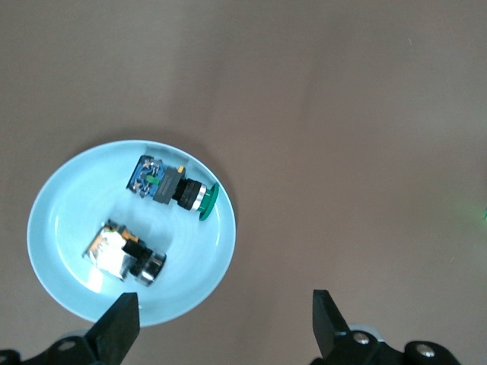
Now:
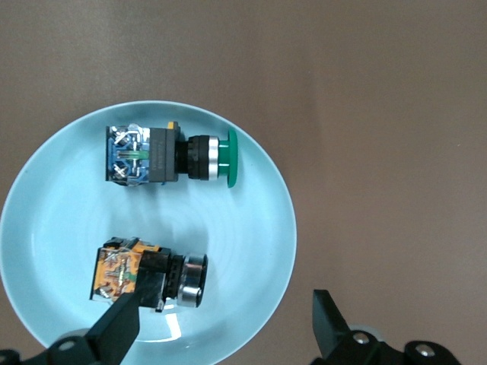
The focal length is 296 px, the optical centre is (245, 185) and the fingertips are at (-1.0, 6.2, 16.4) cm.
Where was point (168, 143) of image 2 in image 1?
[175, 180]
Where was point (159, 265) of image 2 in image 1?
[135, 252]
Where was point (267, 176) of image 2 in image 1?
[226, 220]
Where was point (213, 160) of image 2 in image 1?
[198, 201]
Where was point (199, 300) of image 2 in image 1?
[151, 283]
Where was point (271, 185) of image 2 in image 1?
[226, 228]
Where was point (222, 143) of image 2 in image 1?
[208, 192]
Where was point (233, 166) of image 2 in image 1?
[208, 210]
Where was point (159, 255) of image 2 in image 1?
[137, 245]
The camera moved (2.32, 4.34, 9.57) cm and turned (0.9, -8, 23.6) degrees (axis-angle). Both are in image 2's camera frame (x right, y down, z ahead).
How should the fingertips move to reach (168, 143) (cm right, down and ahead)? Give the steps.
Same point in image 1: (175, 180)
Lens distortion: small
Corrected for the turn = (175, 180) rotated by (-0.9, 8, -23.6) degrees = (221, 204)
Shift in y = 204 - 143 = 61 px
Pixels from centre = 204 - 185 = 19 px
Depth = (focal length * move down - pixels from centre * move ahead) / shift = (296 * 4.34 - 19 * 9.57) / 61 = (1284.64 - 181.83) / 61 = 1102.81 / 61 = 18.1 cm
Right of the camera = (x - centre x) * depth / focal length = (168 - 245) * 18.1 / 296 = -4.7 cm
Down from the camera = (y - centre y) * depth / focal length = (143 - 185) * 18.1 / 296 = -2.6 cm
From the fingertips = (right, down, depth) - fingertips = (-4.7, -2.6, 18.1) - (-1.0, 6.2, 16.4) = (-3.7, -8.8, 1.7) cm
Between the fingers? no
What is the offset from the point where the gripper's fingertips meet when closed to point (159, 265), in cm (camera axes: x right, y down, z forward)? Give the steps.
Same point in image 1: (135, 252)
Lens distortion: small
Corrected for the turn = (135, 252) rotated by (-0.9, 8, -23.6) degrees = (214, 284)
Shift in x = 214 - 159 = 55 px
Pixels from centre = 214 - 245 = -31 px
Depth = (focal length * move right - pixels from centre * move ahead) / shift = (296 * 2.32 - (-31) * 9.57) / 55 = (686.72 - (-296.67)) / 55 = 983.39 / 55 = 17.9 cm
Right of the camera = (x - centre x) * depth / focal length = (159 - 245) * 17.9 / 296 = -5.2 cm
Down from the camera = (y - centre y) * depth / focal length = (265 - 185) * 17.9 / 296 = 4.8 cm
From the fingertips = (right, down, depth) - fingertips = (-5.2, 4.8, 17.9) - (-1.0, 6.2, 16.4) = (-4.2, -1.4, 1.5) cm
Between the fingers? no
